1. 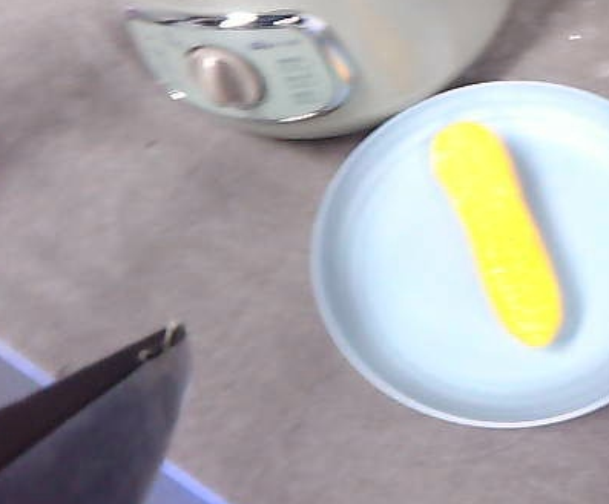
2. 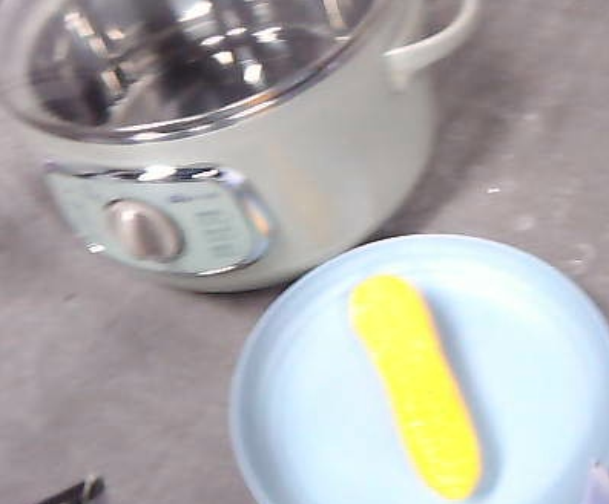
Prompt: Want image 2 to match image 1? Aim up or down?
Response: down

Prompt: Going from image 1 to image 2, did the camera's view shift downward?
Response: no

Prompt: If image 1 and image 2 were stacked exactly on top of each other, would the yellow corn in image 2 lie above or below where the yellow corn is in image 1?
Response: below

